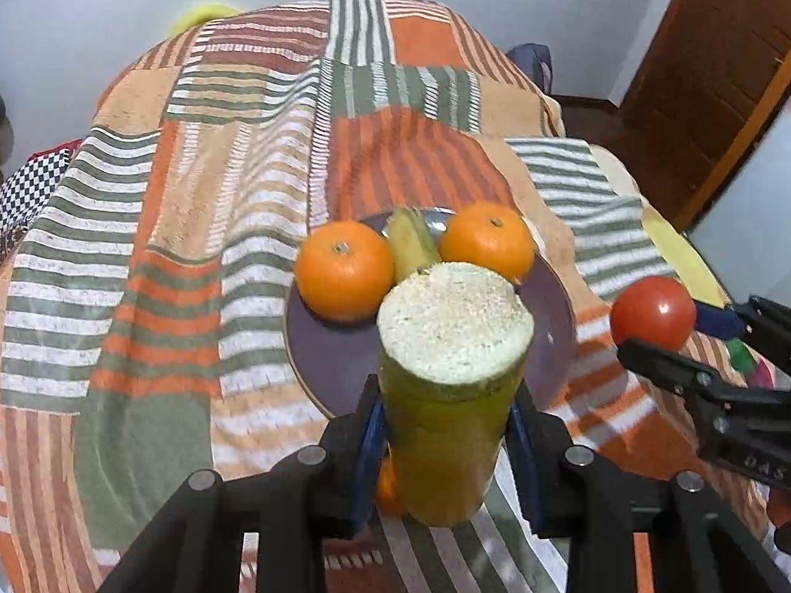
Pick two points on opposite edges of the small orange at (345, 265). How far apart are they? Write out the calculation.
Real size ≈ 6.1 cm
Edges: (316, 313), (370, 228)
Size in pixels = √((370 − 316)² + (313 − 228)²) = 101 px
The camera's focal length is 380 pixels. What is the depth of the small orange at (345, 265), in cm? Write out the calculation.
Depth = focal length × real size ÷ size in pixels = 380 × 6.1 ÷ 101 = 23.0 cm
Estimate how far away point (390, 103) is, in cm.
38.2
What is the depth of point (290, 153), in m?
0.303
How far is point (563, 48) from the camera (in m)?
1.518
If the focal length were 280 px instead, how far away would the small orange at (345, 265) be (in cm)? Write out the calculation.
Depth = focal length × real size ÷ size in pixels = 280 × 6.1 ÷ 101 = 16.9 cm
